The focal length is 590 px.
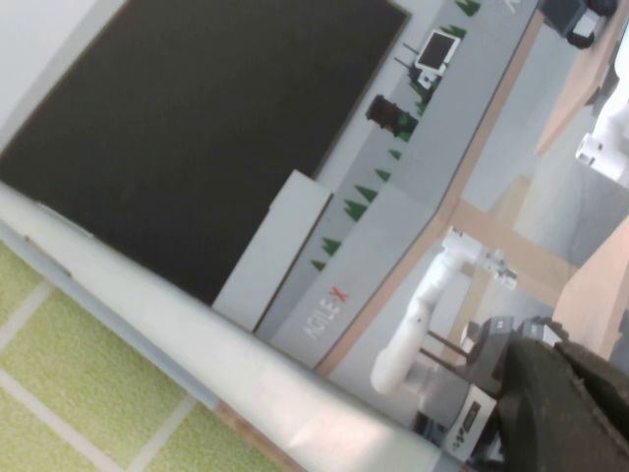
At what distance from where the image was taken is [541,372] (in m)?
0.098

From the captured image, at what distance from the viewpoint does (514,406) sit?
104 millimetres

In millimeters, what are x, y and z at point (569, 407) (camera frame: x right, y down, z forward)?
(37, 24, 87)

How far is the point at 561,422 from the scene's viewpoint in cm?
8.3

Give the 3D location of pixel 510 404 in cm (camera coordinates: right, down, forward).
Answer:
(3.6, 2.9, 10.7)

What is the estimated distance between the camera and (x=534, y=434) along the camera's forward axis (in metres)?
0.085

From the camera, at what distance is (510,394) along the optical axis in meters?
0.108

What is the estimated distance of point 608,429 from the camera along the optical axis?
3.21 inches

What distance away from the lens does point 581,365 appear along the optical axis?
10.1 centimetres

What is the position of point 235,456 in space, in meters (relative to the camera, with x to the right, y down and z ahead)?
(-0.018, 0.052, 0.146)

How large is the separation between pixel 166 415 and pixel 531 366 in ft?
0.294

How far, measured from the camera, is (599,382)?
0.095 meters

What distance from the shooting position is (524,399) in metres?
0.097
